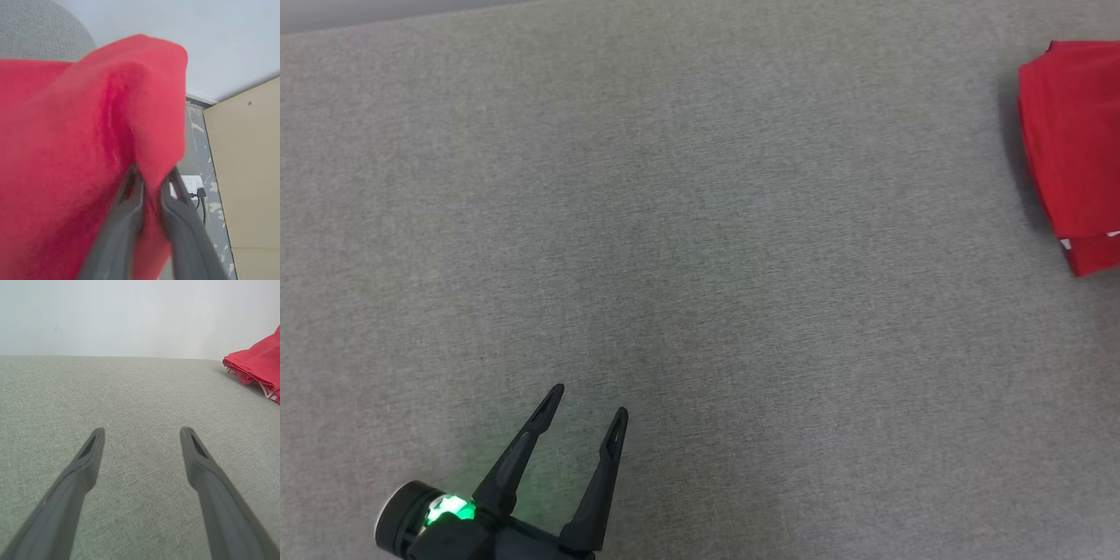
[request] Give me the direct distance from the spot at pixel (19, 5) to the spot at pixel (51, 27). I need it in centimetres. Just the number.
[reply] 3.3
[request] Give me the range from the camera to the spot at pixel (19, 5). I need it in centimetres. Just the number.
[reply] 22.2
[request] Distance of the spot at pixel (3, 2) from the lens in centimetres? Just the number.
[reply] 21.0
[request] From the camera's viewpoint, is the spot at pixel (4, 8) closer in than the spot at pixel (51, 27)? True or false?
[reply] True.
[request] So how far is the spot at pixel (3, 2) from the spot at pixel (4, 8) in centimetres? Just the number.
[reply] 0.7
